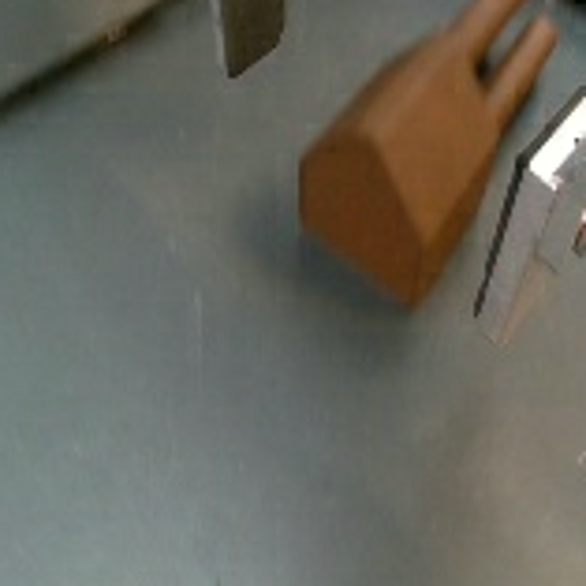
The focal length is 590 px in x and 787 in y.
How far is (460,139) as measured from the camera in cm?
14.9

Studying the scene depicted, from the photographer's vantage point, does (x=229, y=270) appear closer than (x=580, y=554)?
No

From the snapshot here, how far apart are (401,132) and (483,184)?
0.123 feet

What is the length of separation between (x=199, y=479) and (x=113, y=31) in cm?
13.3

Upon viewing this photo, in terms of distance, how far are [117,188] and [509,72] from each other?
0.408ft

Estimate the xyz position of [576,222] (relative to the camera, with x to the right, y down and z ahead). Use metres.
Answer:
(0.050, -0.009, 0.101)

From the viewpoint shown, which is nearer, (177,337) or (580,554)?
(580,554)

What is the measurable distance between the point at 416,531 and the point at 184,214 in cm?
9.4

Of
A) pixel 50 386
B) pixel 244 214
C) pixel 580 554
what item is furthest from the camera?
pixel 244 214

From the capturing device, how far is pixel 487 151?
15.6 centimetres

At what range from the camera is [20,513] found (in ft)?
0.435

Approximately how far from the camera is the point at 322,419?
0.465 feet

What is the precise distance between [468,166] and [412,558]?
0.246 feet

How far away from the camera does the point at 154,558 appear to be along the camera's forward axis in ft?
0.418

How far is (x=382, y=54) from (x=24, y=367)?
14.1cm

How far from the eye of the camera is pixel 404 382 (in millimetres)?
146

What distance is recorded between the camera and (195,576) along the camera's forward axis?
125 mm

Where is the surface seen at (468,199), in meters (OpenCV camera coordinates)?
(0.047, -0.019, 0.155)

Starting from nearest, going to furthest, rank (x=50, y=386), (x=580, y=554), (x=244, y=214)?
(x=580, y=554) → (x=50, y=386) → (x=244, y=214)

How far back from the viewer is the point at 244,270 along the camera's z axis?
0.538 ft

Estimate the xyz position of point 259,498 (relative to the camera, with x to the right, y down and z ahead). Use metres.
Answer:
(-0.007, 0.035, 0.133)

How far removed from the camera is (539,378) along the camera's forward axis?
0.479 ft

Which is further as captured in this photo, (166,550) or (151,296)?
(151,296)
